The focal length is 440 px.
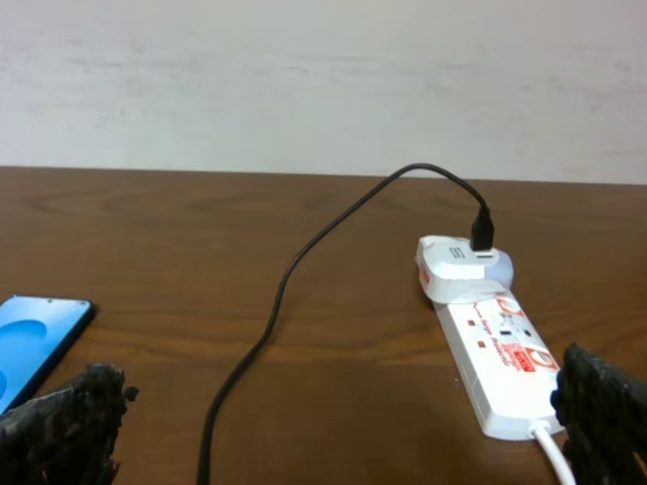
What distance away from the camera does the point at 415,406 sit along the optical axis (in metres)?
0.29

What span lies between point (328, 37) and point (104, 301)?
0.39 metres

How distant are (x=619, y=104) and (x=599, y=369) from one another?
0.64 meters

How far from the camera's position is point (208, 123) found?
0.58 metres

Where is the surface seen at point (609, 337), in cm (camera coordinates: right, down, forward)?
(23.7, 7.8, 35.7)

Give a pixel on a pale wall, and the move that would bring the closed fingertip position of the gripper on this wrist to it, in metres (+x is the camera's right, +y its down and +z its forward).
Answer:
(305, 81), offset (-0.023, -0.239, 0.460)

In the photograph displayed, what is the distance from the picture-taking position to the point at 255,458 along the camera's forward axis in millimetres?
256

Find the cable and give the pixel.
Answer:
(278,303)

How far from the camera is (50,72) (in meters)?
0.54

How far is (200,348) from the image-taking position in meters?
0.33

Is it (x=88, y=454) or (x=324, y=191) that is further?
(x=324, y=191)

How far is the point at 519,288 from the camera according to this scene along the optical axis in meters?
0.41

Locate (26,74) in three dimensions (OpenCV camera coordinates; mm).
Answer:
(-370, -209, 542)

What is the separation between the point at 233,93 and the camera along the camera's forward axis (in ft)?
1.84

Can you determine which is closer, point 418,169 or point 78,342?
point 78,342

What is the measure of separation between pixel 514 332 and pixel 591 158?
42.6 cm

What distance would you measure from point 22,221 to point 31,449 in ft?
1.65

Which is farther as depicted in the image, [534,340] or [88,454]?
[534,340]

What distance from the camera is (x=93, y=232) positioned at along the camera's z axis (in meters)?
0.47
